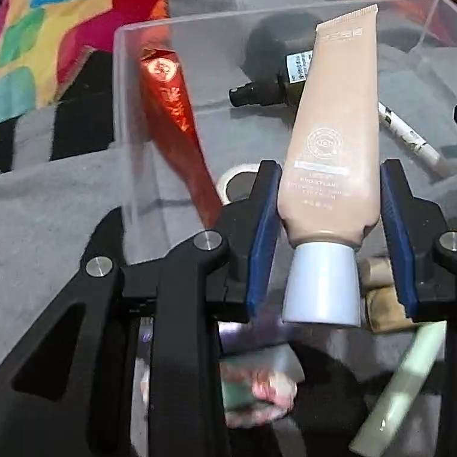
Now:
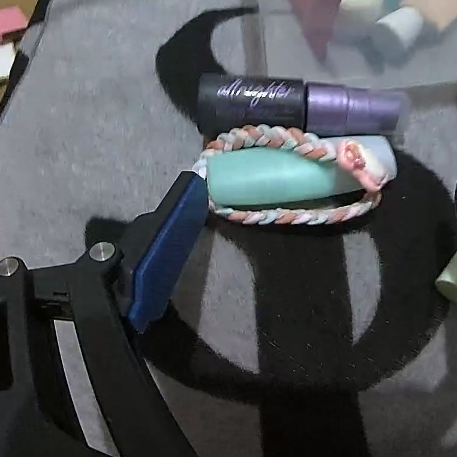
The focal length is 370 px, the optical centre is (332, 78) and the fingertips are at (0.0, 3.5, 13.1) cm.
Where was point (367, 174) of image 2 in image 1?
[279, 397]
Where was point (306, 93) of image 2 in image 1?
[215, 326]
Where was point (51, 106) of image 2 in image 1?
[3, 317]
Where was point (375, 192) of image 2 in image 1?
[289, 404]
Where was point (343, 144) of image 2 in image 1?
[255, 374]
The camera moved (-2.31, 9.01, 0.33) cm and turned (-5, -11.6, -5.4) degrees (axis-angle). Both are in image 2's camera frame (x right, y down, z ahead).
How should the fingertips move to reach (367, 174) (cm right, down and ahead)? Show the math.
Same point in image 1: (279, 397)
Lens distortion: too large to triangulate
Depth ≈ 12.4 cm
Right of the camera = (x − centre x) × depth ÷ focal length = (367 − 332) × 12.4 ÷ 370 = 1.2 cm
Down from the camera = (y − centre y) × depth ÷ focal length = (174 − 78) × 12.4 ÷ 370 = 3.2 cm
Offset = (right, down, depth) − fingertips = (1.2, 3.2, 12.4) − (0.0, 3.5, 13.1) = (1.2, -0.3, -0.7) cm
Would closing now pinch that exact spot? yes
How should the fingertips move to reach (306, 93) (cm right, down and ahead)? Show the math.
Same point in image 1: (215, 326)
Lens distortion: too large to triangulate
Depth ≈ 14.7 cm
Right of the camera = (x − centre x) × depth ÷ focal length = (306 − 332) × 14.7 ÷ 370 = -1.0 cm
Down from the camera = (y − centre y) × depth ÷ focal length = (93 − 78) × 14.7 ÷ 370 = 0.6 cm
Offset = (right, down, depth) − fingertips = (-1.0, 0.6, 14.7) − (0.0, 3.5, 13.1) = (-1.0, -2.9, 1.6) cm
Would closing now pinch that exact spot? no
